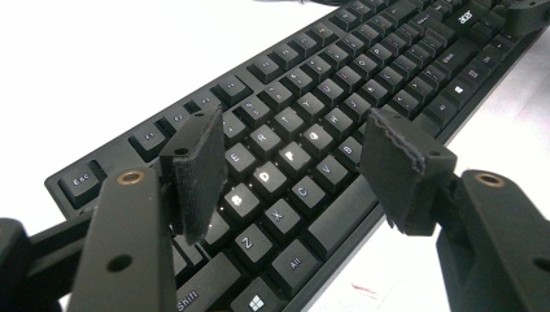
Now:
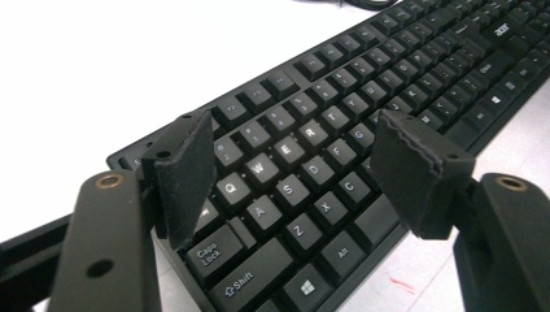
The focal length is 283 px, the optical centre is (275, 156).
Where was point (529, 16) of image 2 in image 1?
[493, 1]
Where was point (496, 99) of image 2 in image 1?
[458, 89]
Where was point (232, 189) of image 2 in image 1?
hidden
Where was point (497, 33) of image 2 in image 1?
[460, 20]
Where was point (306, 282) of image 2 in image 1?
[255, 298]
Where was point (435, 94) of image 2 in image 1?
[395, 88]
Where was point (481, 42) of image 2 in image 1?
[444, 31]
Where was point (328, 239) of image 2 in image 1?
[281, 249]
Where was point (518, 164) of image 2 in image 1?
[485, 154]
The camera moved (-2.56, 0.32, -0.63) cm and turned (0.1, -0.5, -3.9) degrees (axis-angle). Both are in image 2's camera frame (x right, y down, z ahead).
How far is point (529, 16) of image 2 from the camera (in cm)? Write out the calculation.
In image 1: (493, 1)
Lens distortion: small
Corrected for the turn = (493, 1) rotated by (-0.1, 0.5, 3.9) degrees = (507, 16)
Parallax in x = 507 - 529 = -22 px
Pixels from centre = 507 - 275 = 232 px
Depth = (focal length · move right - pixels from centre · move ahead) / parallax = (283 · (-2.56) - 232 · (-0.63)) / (-22) = (-724.48 - (-146.16)) / (-22) = -578.32 / (-22) = 26.3 cm
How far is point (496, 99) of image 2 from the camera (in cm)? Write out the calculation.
In image 1: (458, 89)
Lens distortion: small
Corrected for the turn = (458, 89) rotated by (-0.1, 0.5, 3.9) degrees = (466, 102)
Parallax in x = 466 - 496 = -30 px
Pixels from centre = 466 - 275 = 191 px
Depth = (focal length · move right - pixels from centre · move ahead) / parallax = (283 · (-2.56) - 191 · (-0.63)) / (-30) = (-724.48 - (-120.33)) / (-30) = -604.15 / (-30) = 20.1 cm
